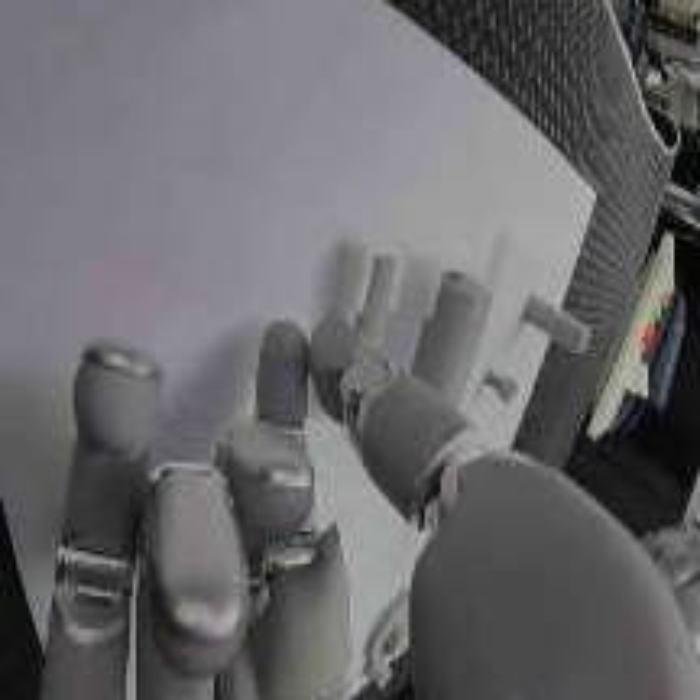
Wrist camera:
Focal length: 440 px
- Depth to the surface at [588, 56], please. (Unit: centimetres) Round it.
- About 24 centimetres.
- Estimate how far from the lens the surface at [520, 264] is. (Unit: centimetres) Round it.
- Maybe 25 centimetres.
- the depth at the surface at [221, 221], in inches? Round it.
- Depth: 5 inches.
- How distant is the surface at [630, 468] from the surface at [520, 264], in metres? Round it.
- Roughly 2.29 metres in a straight line.
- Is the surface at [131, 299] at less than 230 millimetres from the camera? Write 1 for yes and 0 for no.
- 1
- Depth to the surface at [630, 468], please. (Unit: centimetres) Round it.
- It's roughly 200 centimetres from the lens.
